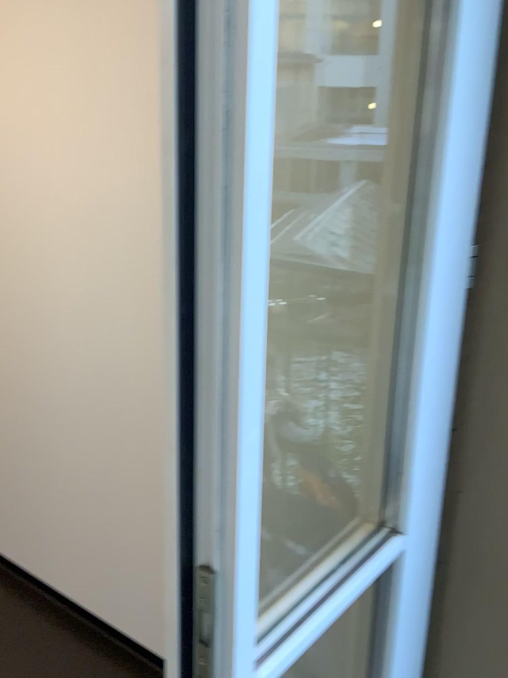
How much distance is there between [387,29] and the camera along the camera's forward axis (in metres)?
0.94

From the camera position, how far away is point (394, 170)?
97 cm

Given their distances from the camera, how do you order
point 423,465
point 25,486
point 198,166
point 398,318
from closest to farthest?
point 198,166 < point 398,318 < point 423,465 < point 25,486

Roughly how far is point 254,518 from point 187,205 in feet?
1.18

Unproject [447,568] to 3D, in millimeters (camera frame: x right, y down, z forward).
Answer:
(321, 379, 1280)

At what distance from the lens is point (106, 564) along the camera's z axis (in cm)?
212

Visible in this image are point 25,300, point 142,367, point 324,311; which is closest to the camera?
point 324,311

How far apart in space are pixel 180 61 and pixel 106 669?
1.92 metres

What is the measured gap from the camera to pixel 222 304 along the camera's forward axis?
68 centimetres

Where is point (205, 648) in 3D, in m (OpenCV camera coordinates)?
(-0.05, 0.33, 0.82)

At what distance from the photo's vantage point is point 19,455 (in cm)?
222

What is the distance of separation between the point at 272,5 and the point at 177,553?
1.76 feet

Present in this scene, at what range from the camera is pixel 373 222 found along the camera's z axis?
3.83ft

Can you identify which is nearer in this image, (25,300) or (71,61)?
(71,61)

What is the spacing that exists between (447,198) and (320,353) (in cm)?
52

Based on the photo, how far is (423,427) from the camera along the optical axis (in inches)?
45.3

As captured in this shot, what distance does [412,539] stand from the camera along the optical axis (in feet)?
3.98

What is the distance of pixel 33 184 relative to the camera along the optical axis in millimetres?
1855

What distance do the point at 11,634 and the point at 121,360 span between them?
976 mm

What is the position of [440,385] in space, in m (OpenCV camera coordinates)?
(0.28, 0.07, 1.13)

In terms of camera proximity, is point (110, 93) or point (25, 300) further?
point (25, 300)

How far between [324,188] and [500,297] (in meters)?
0.37

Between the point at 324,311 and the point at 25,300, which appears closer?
the point at 324,311
